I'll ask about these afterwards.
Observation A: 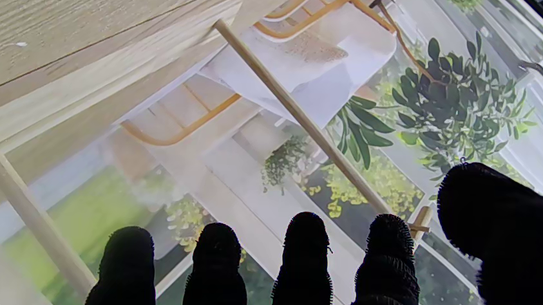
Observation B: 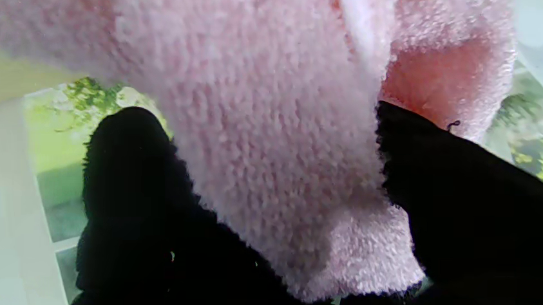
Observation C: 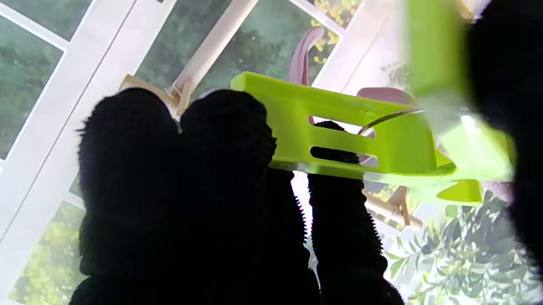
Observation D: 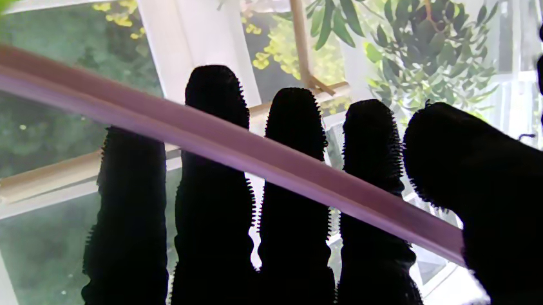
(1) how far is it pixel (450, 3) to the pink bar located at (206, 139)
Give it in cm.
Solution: 72 centimeters
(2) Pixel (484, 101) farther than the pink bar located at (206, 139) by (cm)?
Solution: 63 centimeters
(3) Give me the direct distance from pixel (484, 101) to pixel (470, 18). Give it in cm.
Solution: 18 centimeters
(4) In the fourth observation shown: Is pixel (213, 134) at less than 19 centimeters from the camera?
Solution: yes
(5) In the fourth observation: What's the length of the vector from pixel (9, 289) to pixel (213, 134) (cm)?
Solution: 46 centimeters
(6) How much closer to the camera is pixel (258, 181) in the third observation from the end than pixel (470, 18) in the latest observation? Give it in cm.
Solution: 58 centimeters
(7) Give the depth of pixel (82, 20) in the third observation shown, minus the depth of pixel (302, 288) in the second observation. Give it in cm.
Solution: 38 centimeters
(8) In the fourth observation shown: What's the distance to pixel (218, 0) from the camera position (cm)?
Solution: 48 centimeters
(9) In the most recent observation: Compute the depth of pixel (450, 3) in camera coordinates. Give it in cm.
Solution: 64 centimeters
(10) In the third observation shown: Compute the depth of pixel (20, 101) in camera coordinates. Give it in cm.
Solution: 47 centimeters
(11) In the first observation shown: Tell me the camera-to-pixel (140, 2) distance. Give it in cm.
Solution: 31 centimeters
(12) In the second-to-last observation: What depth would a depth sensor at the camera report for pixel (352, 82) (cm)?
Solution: 52 centimeters
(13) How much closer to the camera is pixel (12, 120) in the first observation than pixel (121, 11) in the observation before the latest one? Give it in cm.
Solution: 17 centimeters
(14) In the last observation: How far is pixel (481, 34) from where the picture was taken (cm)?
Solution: 67 centimeters
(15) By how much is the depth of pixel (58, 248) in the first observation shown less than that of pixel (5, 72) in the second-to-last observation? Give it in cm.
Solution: 19 centimeters
